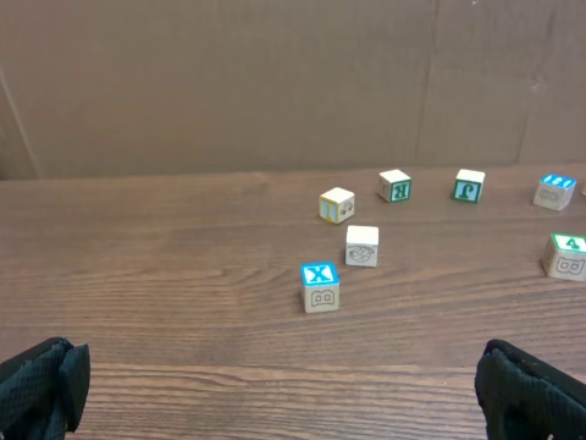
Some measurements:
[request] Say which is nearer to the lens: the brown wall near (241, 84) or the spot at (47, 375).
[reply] The spot at (47, 375)
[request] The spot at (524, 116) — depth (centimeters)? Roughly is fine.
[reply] 58 cm
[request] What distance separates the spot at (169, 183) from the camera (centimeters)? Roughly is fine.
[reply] 61 cm
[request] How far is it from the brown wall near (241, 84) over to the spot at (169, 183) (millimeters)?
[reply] 186 mm
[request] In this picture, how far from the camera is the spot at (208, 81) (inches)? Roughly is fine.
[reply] 23 in
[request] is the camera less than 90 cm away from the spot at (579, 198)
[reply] Yes
